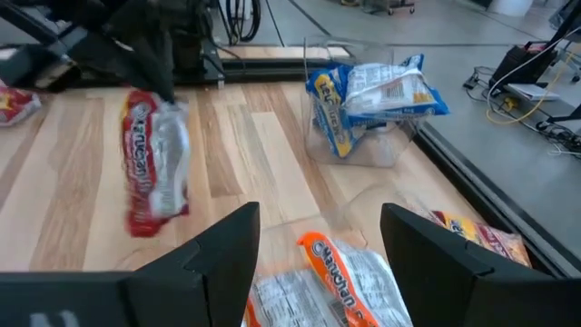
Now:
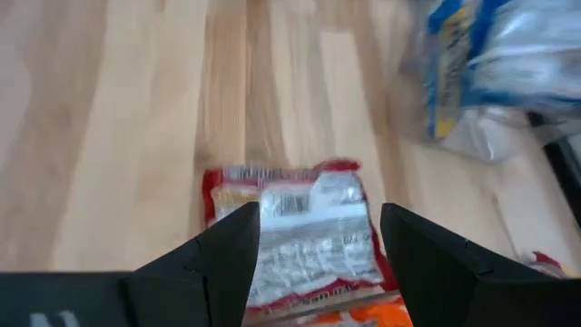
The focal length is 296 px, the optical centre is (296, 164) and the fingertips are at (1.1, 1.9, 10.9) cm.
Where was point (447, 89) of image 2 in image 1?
[334, 124]
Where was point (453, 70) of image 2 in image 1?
[332, 112]
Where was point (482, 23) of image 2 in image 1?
[341, 82]
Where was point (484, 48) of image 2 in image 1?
[346, 95]
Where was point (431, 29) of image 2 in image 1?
[312, 91]
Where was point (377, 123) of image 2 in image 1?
[300, 157]
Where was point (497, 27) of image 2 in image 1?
[351, 82]
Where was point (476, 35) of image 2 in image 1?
[341, 90]
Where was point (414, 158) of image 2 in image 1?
[330, 173]
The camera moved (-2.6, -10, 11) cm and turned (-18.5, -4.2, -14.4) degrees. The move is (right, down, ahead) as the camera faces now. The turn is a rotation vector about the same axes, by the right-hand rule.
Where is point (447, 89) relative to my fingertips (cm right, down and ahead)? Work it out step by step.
Same point in image 1: (334, 124)
Lens distortion: small
Without the rotation = (334, 124) rotated by (18.5, 4.2, 14.4) degrees = (384, 34)
Parallax in x = 384 − 447 = -63 px
Pixels from centre = 384 − 296 = 88 px
Depth = (focal length × move right − pixels from centre × move ahead) ÷ parallax = (296 × (-2.6) − 88 × 11) ÷ (-63) = (-769.6 − 968) ÷ (-63) = -1737.6 ÷ (-63) = 27.6 cm
Right of the camera = (x − centre x) × depth ÷ focal length = (447 − 296) × 27.6 ÷ 296 = 14.1 cm
Down from the camera = (y − centre y) × depth ÷ focal length = (89 − 164) × 27.6 ÷ 296 = -7.0 cm
Offset = (right, down, depth) − fingertips = (14.1, -7.0, 27.6) − (1.1, 1.9, 10.9) = (13.0, -8.9, 16.7) cm
Between the fingers? no
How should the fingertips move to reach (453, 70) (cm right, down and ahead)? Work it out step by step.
Same point in image 1: (332, 112)
Lens distortion: small
Without the rotation = (332, 112) rotated by (18.5, 4.2, 14.4) degrees = (386, 19)
Parallax in x = 386 − 453 = -67 px
Pixels from centre = 386 − 296 = 90 px
Depth = (focal length × move right − pixels from centre × move ahead) ÷ parallax = (296 × (-2.6) − 90 × 11) ÷ (-67) = (-769.6 − 990) ÷ (-67) = -1759.6 ÷ (-67) = 26.3 cm
Right of the camera ≈ 14.1 cm
Down from the camera ≈ -8.4 cm
Offset = (right, down, depth) − fingertips = (14.1, -8.4, 26.3) − (1.1, 1.9, 10.9) = (13.0, -10.3, 15.4) cm
Between the fingers? no
